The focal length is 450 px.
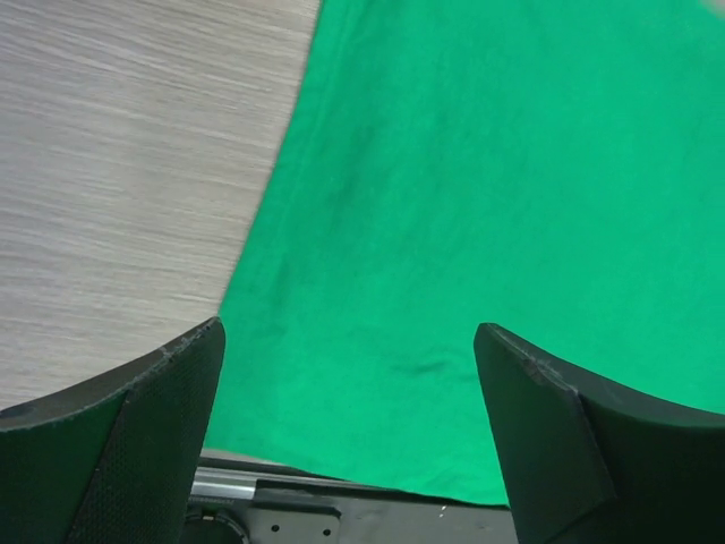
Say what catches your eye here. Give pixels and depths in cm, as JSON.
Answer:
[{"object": "green t-shirt", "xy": [487, 170], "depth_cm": 32.6}]

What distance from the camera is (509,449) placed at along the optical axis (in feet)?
0.390

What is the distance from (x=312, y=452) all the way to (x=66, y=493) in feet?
0.959

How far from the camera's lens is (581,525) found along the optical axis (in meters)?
0.083

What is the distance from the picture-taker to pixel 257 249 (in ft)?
1.022

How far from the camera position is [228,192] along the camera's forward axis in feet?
0.995

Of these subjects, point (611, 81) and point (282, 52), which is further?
point (611, 81)

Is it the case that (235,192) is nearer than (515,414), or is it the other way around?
(515,414)

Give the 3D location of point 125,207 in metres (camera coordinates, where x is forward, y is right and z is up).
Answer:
(0.295, -0.159, 0.044)

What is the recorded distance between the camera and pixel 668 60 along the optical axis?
33.4 cm

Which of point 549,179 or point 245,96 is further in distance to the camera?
point 549,179

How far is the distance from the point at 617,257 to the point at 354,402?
23.7cm

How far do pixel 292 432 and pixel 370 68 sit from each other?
0.881ft

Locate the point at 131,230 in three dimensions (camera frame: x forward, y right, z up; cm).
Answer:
(29.8, -15.6, 3.0)

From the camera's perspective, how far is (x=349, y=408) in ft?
1.111

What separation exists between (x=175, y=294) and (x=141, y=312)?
0.026 metres

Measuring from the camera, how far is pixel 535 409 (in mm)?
102

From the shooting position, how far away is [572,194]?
0.338 meters
